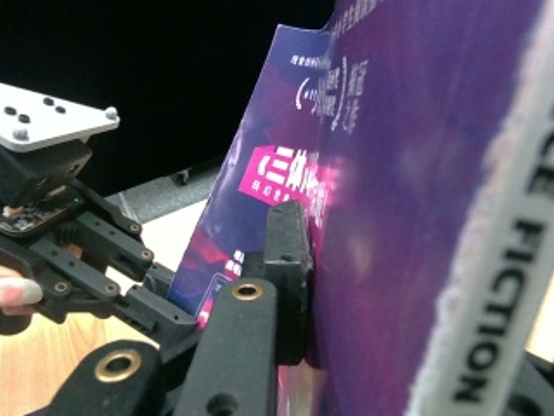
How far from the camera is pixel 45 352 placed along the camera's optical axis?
31.2 cm

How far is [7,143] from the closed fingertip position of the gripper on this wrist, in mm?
144

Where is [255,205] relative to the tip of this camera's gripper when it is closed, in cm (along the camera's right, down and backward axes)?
(-2.1, -0.8, -5.7)

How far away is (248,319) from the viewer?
2.61 inches

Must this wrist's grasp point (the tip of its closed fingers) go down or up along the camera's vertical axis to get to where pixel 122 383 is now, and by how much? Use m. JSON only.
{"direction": "down", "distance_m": 0.019}

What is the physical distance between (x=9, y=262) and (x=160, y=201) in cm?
134.1

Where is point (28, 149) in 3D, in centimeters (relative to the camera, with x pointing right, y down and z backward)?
(-11.2, -2.6, -17.1)

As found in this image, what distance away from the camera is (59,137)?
18.3 cm

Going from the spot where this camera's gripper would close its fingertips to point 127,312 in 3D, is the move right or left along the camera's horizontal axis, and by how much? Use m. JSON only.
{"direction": "left", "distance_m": 0.088}

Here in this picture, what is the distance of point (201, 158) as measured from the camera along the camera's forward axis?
1494 mm

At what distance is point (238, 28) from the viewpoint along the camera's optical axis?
50.91 inches

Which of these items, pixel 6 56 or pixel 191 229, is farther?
pixel 6 56

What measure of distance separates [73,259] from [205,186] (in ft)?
4.52

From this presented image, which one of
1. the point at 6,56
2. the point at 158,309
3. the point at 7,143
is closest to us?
the point at 7,143

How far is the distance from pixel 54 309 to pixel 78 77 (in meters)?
1.10

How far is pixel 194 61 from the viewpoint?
1.27 metres

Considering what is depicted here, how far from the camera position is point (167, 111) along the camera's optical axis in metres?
1.30

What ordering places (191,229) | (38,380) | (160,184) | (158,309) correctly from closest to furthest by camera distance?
1. (158,309)
2. (38,380)
3. (191,229)
4. (160,184)

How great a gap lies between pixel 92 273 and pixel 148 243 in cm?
22.0

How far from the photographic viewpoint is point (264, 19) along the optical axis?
52.34 inches

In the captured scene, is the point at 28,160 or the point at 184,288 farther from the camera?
the point at 184,288

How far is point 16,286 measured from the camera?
178mm

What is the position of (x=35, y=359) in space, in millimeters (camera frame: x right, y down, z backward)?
(-195, 123, -307)

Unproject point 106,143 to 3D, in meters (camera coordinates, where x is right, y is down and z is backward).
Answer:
(-0.553, -0.211, -1.233)

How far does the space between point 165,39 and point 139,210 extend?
2.035 feet

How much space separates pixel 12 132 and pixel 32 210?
0.163ft

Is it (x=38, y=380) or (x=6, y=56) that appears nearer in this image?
(x=38, y=380)
